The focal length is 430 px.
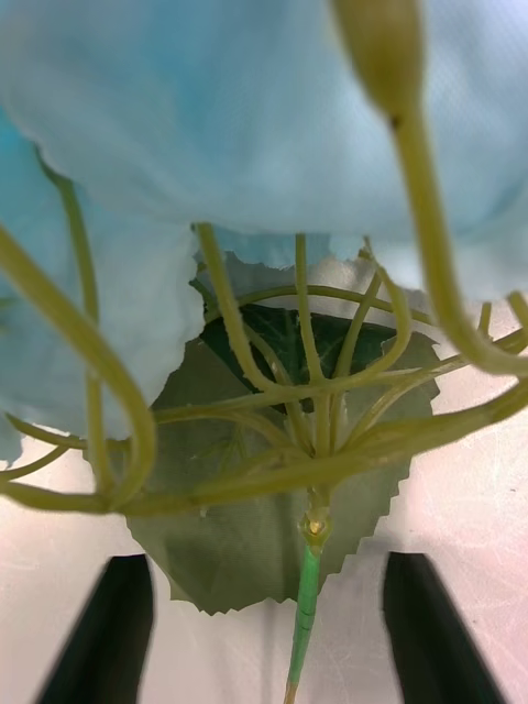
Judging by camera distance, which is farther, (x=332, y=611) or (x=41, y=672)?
(x=41, y=672)

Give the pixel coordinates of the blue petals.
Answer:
(220, 110)

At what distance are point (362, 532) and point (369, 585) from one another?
1.6 centimetres

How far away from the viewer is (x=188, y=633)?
0.405 feet

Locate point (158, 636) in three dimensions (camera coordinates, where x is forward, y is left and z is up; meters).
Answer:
(0.126, 0.029, -0.083)

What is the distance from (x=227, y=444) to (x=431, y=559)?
5.8cm

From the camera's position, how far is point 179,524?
11.4cm

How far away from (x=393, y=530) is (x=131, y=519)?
6.8 centimetres

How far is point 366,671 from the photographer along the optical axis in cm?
11.6

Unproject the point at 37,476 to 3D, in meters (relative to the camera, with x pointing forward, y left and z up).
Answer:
(0.122, 0.063, -0.035)

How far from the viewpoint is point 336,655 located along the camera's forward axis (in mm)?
117

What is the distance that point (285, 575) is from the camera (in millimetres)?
110

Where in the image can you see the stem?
(303, 617)

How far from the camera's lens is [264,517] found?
10.9 cm

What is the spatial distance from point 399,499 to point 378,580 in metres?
0.023

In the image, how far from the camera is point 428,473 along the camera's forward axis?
0.334ft

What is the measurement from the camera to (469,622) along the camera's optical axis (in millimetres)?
108

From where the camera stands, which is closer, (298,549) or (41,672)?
(298,549)
